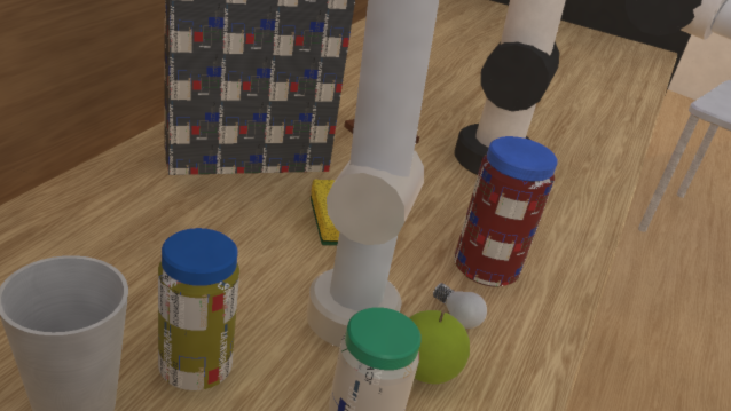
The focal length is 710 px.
Prompt: nearer the camera? the jar near column 374, row 373 or the spot at pixel column 611, row 394
Response: The jar near column 374, row 373

Prompt: whether the spot at pixel column 544, row 116 is farther from the viewer than the cup near column 70, row 360
Response: Yes

Prompt: How much further from the camera does the spot at pixel column 563, row 142 appear to be than the bulb near column 462, row 305 in cm? A rough figure will do. Say it as you would aloud.
Response: Forty-two centimetres

Prompt: How far do you reckon the bulb near column 462, row 305 is from the cup near column 70, row 360 in cm? A rough figure will do. Say it as you would aloud.
Response: Thirty-six centimetres

